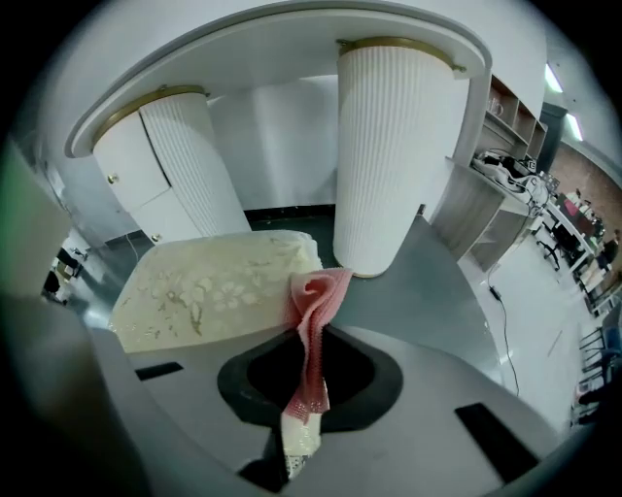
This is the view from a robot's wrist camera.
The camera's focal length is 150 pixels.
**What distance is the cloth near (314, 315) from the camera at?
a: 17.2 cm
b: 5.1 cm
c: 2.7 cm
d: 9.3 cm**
d

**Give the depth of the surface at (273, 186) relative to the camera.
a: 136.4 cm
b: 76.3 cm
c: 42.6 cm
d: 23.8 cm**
b

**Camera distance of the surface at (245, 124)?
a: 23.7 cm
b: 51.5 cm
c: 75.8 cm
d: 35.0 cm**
b

